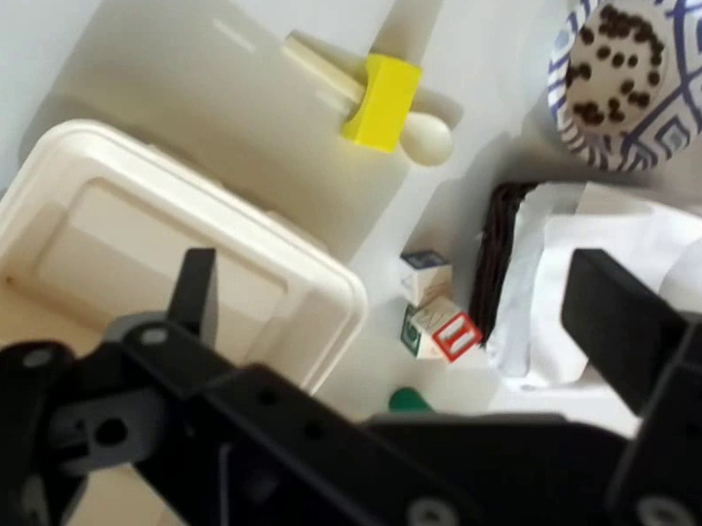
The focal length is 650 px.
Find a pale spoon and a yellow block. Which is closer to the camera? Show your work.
Pale spoon: pixel (426, 139), depth ≈ 46.8 cm
Yellow block: pixel (384, 103), depth ≈ 42.5 cm
Comparison: 42.5 < 46.8
Closer to the camera: yellow block
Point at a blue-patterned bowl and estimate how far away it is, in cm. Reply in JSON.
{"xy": [695, 58], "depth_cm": 49.0}
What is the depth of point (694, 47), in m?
0.489
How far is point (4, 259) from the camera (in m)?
0.401
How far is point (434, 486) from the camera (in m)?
0.073
